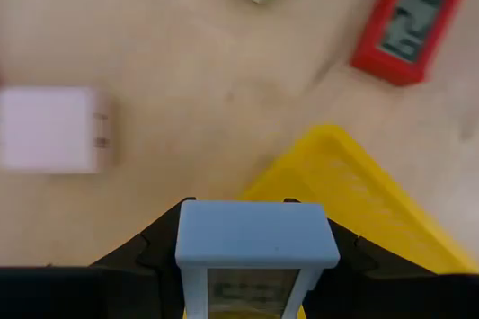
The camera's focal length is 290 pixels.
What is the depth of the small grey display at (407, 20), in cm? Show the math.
Real size ≈ 2.0 cm
Opposite edges: (393, 14), (429, 30)
Size in the image = √((429 - 393)² + (30 - 14)²) = 39 px
Depth = focal length × real size / size in the image = 290 × 2.0 / 39 = 14.9 cm
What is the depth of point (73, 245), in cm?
16.5
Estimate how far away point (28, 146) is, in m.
0.133
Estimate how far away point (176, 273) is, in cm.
6.9
